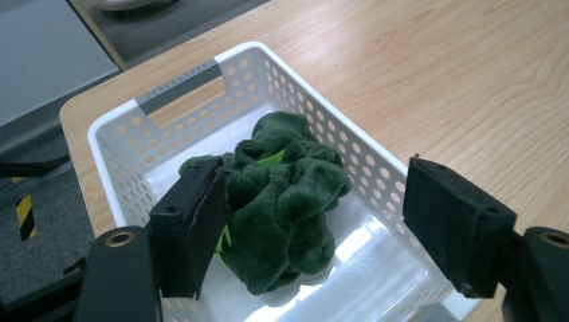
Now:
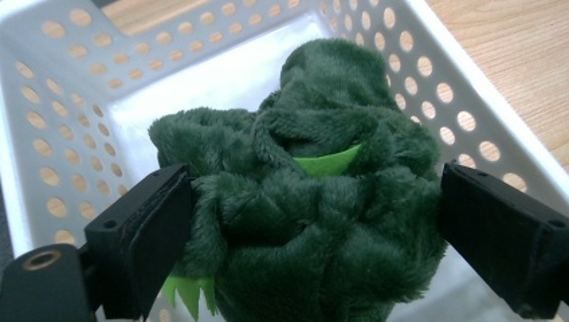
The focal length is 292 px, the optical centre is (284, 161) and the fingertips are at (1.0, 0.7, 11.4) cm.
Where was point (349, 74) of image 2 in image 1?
[286, 127]
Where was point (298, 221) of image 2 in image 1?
[260, 183]
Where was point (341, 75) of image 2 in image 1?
[282, 129]
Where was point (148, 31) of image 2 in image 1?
[171, 125]
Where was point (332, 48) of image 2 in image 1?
[275, 116]
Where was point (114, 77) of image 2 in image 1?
[150, 155]
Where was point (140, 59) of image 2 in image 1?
[165, 142]
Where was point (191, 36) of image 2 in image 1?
[195, 125]
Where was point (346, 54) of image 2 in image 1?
[283, 117]
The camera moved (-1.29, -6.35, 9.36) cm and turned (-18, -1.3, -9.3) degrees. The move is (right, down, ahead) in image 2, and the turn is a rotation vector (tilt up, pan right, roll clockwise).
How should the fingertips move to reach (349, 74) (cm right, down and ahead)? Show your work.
Match in image 1: (286, 127)
Lens distortion: small
Corrected for the turn = (286, 127) rotated by (18, 1.3, 9.3) degrees = (307, 29)
Shift in y = 29 - 74 = -45 px
Pixels from centre = 29 - 161 = -132 px
Depth = (focal length * move down - pixels from centre * move ahead) / shift = (292 * (-6.35) - (-132) * 9.36) / (-45) = (-1854.2 - (-1235.52)) / (-45) = -618.68 / (-45) = 13.7 cm
Right of the camera = (x - centre x) * depth / focal length = (349 - 284) * 13.7 / 292 = 3.0 cm
Down from the camera = (y - centre y) * depth / focal length = (74 - 161) * 13.7 / 292 = -4.1 cm
Offset = (right, down, depth) - fingertips = (3.0, -4.1, 13.7) - (1.0, 0.7, 11.4) = (2.0, -4.8, 2.3) cm
Between the fingers? no
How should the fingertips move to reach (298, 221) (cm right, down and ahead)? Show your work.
Match in image 1: (260, 183)
Lens distortion: small
Corrected for the turn = (260, 183) rotated by (18, 1.3, 9.3) degrees = (270, 87)
Shift in y = 87 - 221 = -134 px
Pixels from centre = 87 - 161 = -74 px
Depth = (focal length * move down - pixels from centre * move ahead) / shift = (292 * (-6.35) - (-74) * 9.36) / (-134) = (-1854.2 - (-692.64)) / (-134) = -1161.56 / (-134) = 8.7 cm
Right of the camera = (x - centre x) * depth / focal length = (298 - 284) * 8.7 / 292 = 0.4 cm
Down from the camera = (y - centre y) * depth / focal length = (221 - 161) * 8.7 / 292 = 1.8 cm
Offset = (right, down, depth) - fingertips = (0.4, 1.8, 8.7) - (1.0, 0.7, 11.4) = (-0.6, 1.1, -2.7) cm
Between the fingers? maybe
